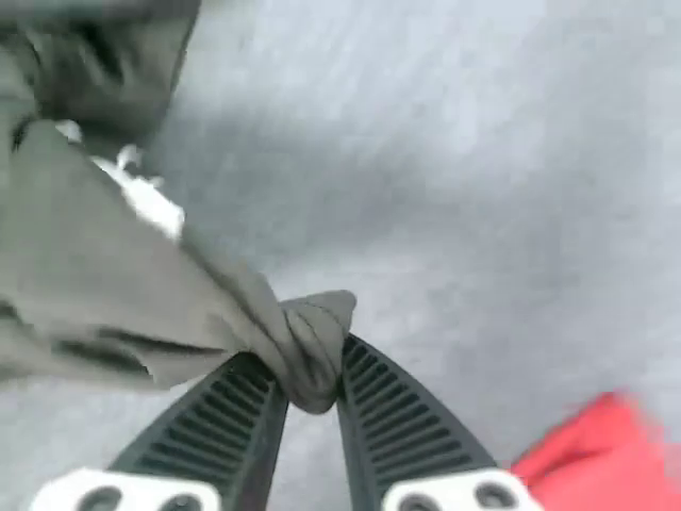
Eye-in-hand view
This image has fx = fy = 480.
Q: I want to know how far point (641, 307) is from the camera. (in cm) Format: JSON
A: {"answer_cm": 28.2}
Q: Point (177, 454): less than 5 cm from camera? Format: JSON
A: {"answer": false}
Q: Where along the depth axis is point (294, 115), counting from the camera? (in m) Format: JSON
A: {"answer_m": 0.232}
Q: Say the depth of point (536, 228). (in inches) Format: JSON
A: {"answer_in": 10.4}
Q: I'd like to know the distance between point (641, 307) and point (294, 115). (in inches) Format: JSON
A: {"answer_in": 8.9}
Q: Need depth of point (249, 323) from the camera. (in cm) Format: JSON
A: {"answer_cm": 11.9}
